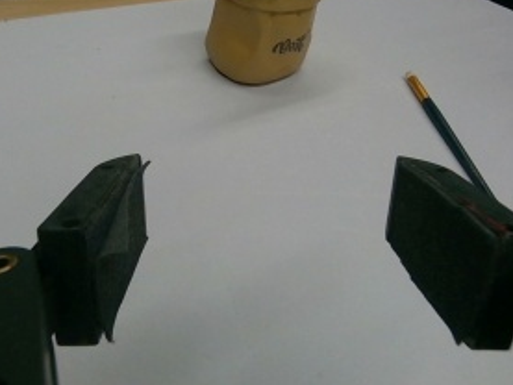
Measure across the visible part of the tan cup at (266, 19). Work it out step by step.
Physical size ≈ 7.4 cm
Edges: (214, 8), (310, 29)
Apparent size = sqrt((310 - 214)^2 + (29 - 8)^2) = 98 px
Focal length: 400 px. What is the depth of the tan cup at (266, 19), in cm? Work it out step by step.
Depth = focal length * physical size / apparent size = 400 * 7.4 / 98 = 30.2 cm
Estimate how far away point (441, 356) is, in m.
0.18
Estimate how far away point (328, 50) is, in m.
0.38
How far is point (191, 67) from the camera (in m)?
0.33
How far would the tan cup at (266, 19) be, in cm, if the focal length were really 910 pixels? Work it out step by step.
Depth = focal length * physical size / apparent size = 910 * 7.4 / 98 = 68.7 cm
